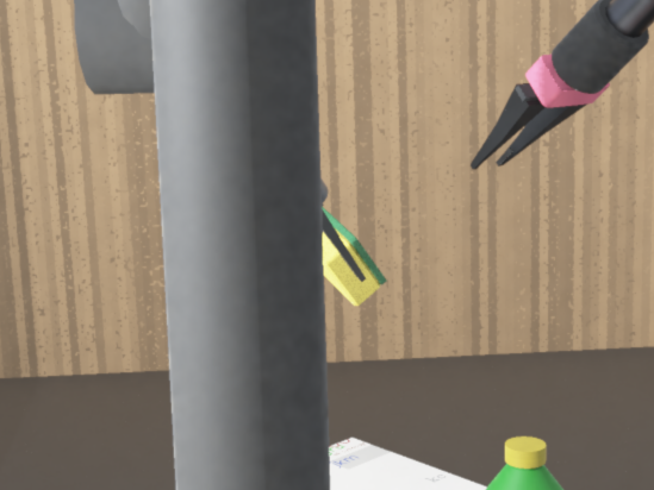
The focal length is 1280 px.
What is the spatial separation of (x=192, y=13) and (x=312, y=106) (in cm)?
6.6

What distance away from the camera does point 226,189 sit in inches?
20.75

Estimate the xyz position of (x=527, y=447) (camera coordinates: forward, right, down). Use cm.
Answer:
(96.3, 14.9, 15.1)

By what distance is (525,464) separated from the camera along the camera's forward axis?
958 mm

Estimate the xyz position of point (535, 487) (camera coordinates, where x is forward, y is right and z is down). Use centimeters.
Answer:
(95.7, 15.4, 17.9)

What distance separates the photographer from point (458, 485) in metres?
1.260

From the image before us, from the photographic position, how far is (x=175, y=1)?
20.42 inches

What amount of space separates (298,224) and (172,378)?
0.093 metres

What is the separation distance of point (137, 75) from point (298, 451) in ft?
1.087

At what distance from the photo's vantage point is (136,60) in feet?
2.591

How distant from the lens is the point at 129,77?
0.803 metres

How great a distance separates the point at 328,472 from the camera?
58.3cm

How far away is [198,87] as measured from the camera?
521 millimetres

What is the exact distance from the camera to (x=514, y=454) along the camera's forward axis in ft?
3.150

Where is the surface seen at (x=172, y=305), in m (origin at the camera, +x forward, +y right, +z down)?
(0.554, -0.067, 0.026)
